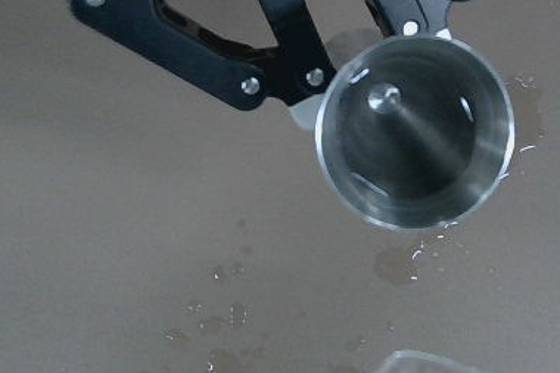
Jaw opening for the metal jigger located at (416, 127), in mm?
49 mm
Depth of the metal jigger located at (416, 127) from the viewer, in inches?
7.3 in
